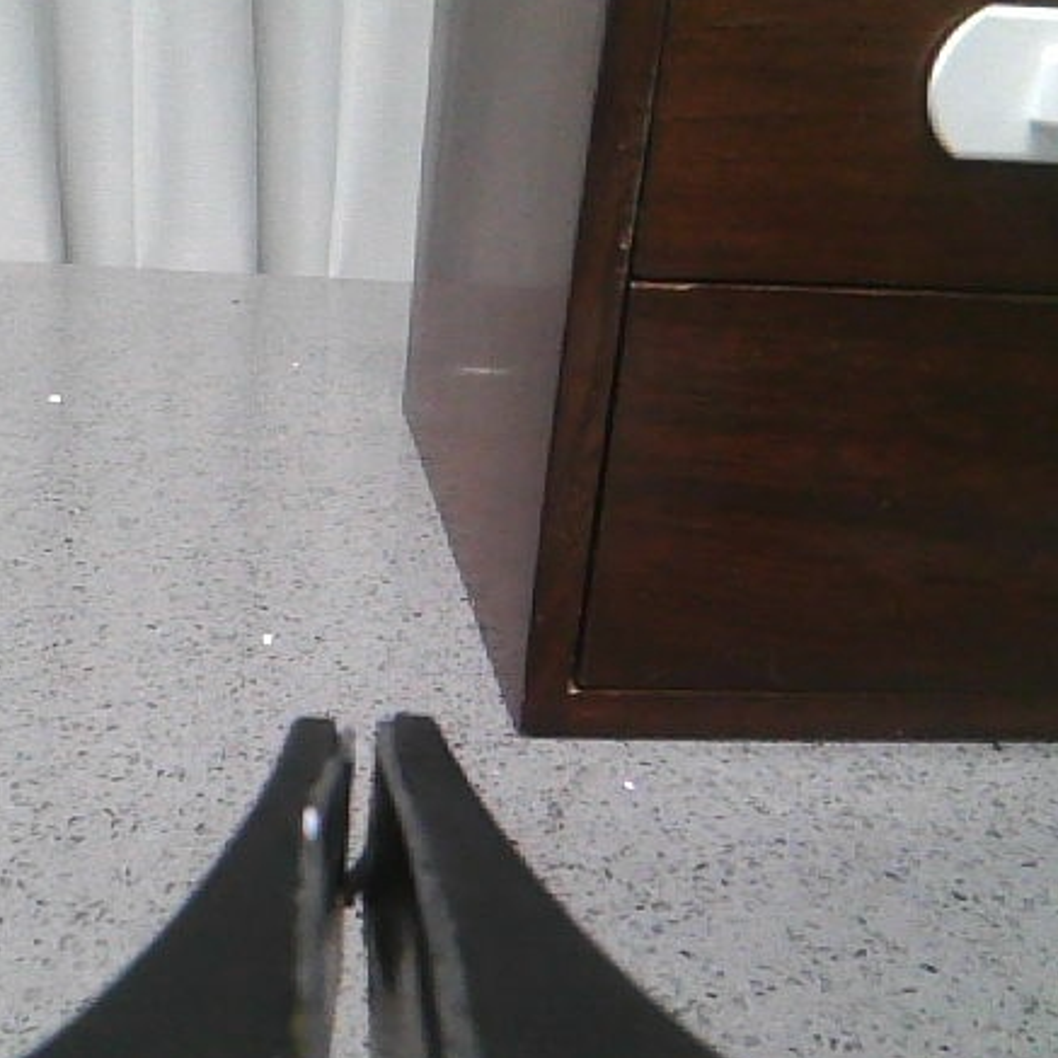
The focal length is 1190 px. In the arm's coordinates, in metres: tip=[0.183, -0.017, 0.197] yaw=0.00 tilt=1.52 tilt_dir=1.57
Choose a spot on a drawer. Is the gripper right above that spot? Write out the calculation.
Drawer: pixel (848, 100)
Going straight down, the gripper lands: below the picture
Offset right in the picture ≈ 0.098 m
Offset up in the picture ≈ 0.158 m
Picture right, in the arm's axes = (cos(yaw), sin(yaw)) = (cos(0.00), sin(0.00)) = (1.000, 0.000)
Picture up, in the arm's axes = (-sin(yaw), cos(yaw)) = (0.000, 1.000)
Move = offset right × picture right + offset up × picture up = 0.098 × (1.000, 0.000) + 0.158 × (0.000, 1.000) = (0.098, 0.158) m
Target = tip + move = (0.183, -0.017) + (0.098, 0.158) = (0.281, 0.141) m
Distance to move = √(0.098² + 0.158²) = 0.186 m
Lined up (within 0.02 m)? 0.186 ≥ 0.02, so no
